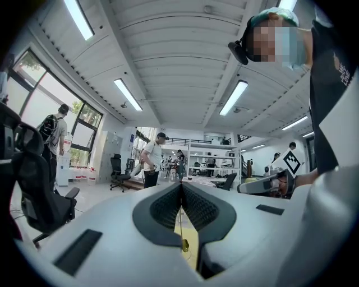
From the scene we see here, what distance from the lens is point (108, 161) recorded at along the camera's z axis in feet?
8.491

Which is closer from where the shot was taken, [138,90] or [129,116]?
[138,90]

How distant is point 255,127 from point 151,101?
4.963 m

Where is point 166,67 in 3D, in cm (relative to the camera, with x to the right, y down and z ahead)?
(-29.9, -162.8, 147.4)

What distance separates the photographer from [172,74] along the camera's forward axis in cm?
166.2

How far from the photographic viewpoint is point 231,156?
10.247 feet

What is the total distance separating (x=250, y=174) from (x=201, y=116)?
20.864 ft

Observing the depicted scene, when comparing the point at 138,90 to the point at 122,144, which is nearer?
the point at 138,90

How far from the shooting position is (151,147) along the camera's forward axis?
1.800 meters

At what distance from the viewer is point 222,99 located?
7.593 feet

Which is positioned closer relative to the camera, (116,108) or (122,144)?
(116,108)

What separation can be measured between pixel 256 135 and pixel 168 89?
5013 mm

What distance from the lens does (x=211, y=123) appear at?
157.31 inches

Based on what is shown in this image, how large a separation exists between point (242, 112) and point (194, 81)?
226.9 cm

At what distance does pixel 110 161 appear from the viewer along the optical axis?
2.679 meters

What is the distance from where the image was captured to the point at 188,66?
1449 mm

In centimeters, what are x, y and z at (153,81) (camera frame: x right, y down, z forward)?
(-68.5, -155.1, 185.7)
